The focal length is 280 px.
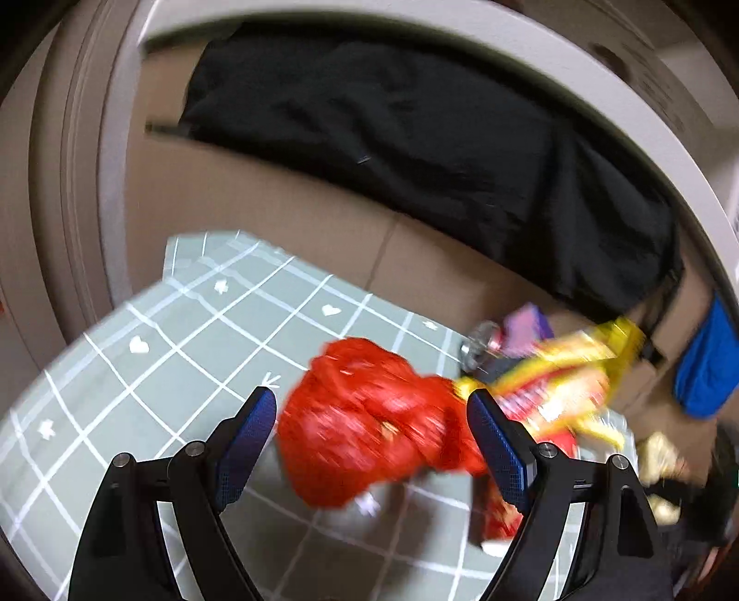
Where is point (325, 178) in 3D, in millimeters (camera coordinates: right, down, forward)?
(-46, -135, 264)

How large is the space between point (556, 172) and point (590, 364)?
16.0 centimetres

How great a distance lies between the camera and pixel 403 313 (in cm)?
29.6

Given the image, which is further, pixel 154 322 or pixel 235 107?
pixel 235 107

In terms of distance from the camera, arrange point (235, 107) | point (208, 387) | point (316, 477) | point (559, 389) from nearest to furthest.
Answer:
point (316, 477), point (559, 389), point (208, 387), point (235, 107)

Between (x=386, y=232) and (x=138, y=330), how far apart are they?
0.24 metres

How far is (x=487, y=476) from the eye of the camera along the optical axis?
0.573 ft

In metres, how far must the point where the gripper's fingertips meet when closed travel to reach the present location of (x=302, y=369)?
0.09

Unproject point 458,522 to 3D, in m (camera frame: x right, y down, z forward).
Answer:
(0.057, 0.136, 0.140)

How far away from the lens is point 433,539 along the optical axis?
4.98 inches

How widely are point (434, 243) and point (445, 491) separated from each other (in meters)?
0.22

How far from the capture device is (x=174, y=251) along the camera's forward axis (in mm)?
313

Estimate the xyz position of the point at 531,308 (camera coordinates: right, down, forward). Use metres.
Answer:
(0.138, -0.003, 0.215)

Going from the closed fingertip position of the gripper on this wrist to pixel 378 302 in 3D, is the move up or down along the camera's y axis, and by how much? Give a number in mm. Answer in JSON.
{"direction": "up", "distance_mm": 45}

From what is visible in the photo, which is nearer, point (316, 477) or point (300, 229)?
point (316, 477)

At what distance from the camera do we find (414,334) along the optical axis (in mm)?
276

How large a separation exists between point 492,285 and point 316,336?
0.600 feet

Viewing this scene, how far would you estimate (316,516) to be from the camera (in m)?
0.12

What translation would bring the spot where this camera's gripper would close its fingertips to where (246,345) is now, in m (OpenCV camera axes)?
(-0.093, -0.009, 0.067)

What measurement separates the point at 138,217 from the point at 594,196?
2.138 feet

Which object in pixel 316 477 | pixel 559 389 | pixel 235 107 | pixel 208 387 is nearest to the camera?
pixel 316 477

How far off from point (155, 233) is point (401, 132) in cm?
42.1

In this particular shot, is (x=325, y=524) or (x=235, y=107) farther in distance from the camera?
(x=235, y=107)

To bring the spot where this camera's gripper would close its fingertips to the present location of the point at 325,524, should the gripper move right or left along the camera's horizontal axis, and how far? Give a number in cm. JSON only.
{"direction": "left", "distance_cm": 2.4}

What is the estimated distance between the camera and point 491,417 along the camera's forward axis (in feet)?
0.29

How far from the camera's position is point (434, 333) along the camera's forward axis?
0.946 feet

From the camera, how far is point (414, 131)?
207mm
